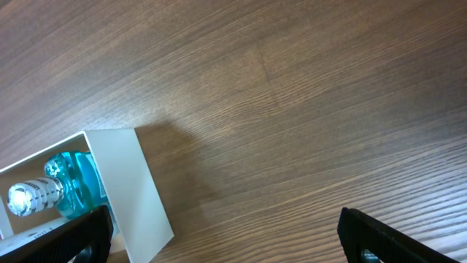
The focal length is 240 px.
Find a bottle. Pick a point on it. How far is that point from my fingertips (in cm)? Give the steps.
Where the fingertips would meet: pixel (230, 217), depth ~ 9.5 cm
Bottle: pixel (70, 190), depth ~ 25.4 cm
Ahead = object depth - fingertip depth = 25.4 - 9.5 = 15.9 cm
Right of the fingertips ~ -17.4 cm
Down from the fingertips ~ 3.0 cm
Straight-line distance = sqrt(ahead**2 + right**2 + down**2) = sqrt(15.9**2 + (-17.4)**2 + 3.0**2) = 23.8 cm
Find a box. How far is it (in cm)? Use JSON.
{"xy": [112, 145], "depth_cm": 32.0}
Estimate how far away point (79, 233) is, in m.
0.07
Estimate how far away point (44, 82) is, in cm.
41.9
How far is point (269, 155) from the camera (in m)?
0.34
